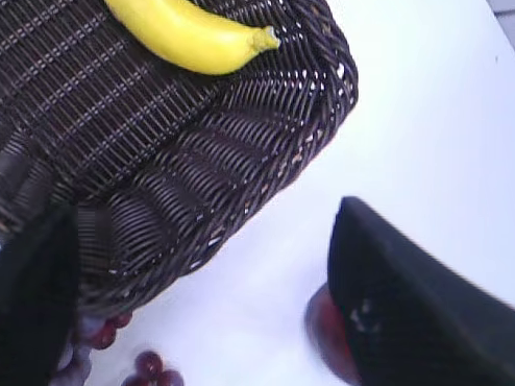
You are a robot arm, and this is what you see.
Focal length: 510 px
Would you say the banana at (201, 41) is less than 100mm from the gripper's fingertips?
No

